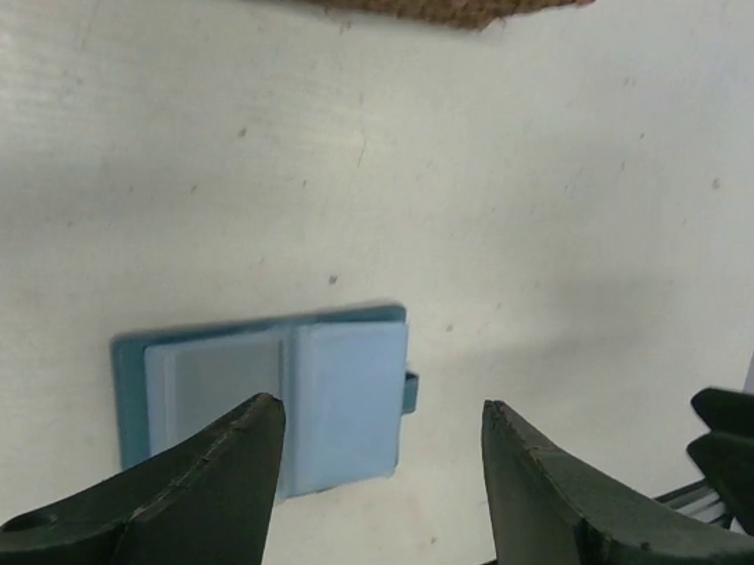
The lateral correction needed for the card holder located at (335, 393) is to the left.
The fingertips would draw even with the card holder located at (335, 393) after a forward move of 0.103 metres.
